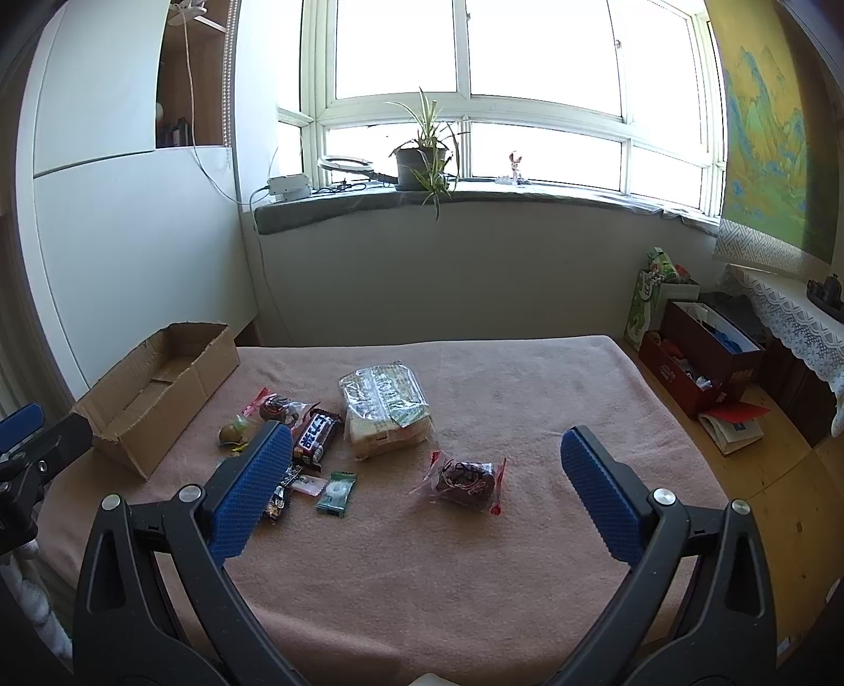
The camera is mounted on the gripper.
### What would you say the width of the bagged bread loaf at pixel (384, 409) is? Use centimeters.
It measures about 8.0 cm.

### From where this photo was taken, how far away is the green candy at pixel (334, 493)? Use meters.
0.249 m from the camera.

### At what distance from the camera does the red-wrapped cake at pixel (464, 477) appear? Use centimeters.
It's 23.2 cm away.

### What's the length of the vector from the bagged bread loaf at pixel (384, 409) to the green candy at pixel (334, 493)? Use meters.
Around 0.092 m.

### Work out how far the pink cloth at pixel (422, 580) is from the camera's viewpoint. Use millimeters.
The depth is 181 mm.

